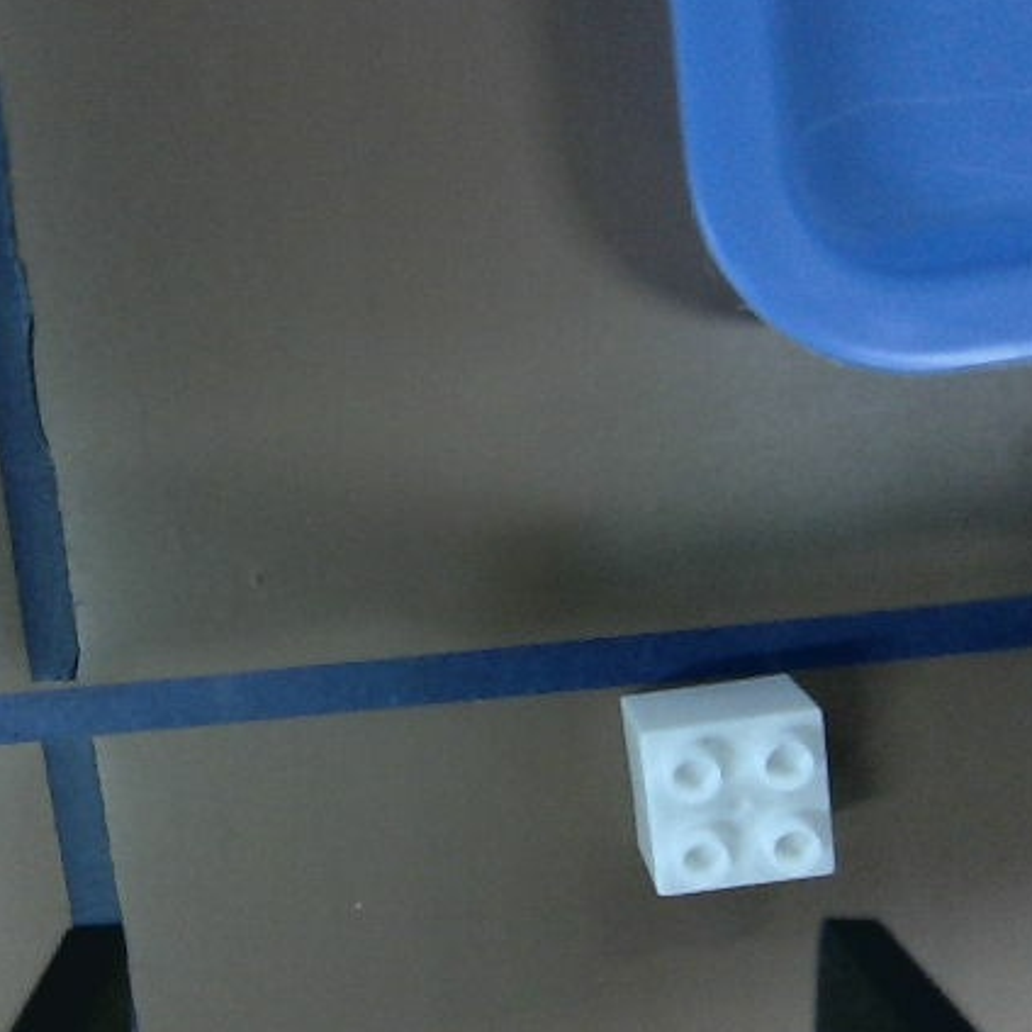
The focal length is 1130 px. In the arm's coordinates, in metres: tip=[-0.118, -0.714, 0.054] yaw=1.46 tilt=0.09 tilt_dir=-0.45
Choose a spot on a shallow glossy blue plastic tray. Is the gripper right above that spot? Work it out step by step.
Shallow glossy blue plastic tray: pixel (923, 127)
Where the gripper would land: (464, 783)
Gap right in the image ≈ 0.078 m
Gap up in the image ≈ 0.117 m
Image right, in the arm's axes = (cos(yaw), sin(yaw)) = (cos(1.46), sin(1.46)) = (0.111, 0.994)
Image up, in the arm's axes = (-sin(yaw), cos(yaw)) = (-0.994, 0.111)
Move = gap right × image right + gap up × image up = 0.078 × (0.111, 0.994) + 0.117 × (-0.994, 0.111) = (-0.108, 0.091) m
New position = tip + move = (-0.118, -0.714) + (-0.108, 0.091) = (-0.226, -0.623) m
Distance to move = √((-0.108)² + 0.091²) = 0.141 m
Lined up (within 0.02 m)? 0.141 ≥ 0.02, so no
